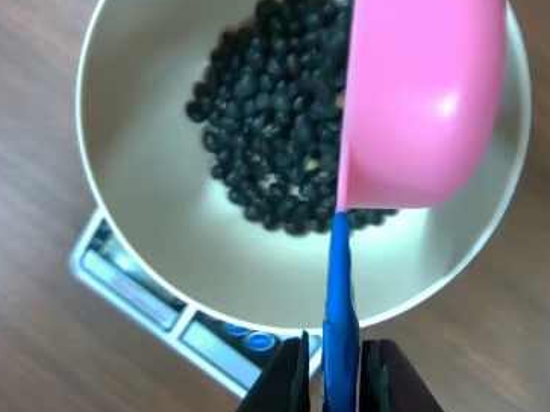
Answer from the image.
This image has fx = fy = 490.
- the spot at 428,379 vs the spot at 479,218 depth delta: 108mm
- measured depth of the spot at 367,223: 234mm
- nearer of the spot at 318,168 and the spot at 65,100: the spot at 318,168
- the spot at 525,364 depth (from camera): 269mm
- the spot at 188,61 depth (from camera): 235mm
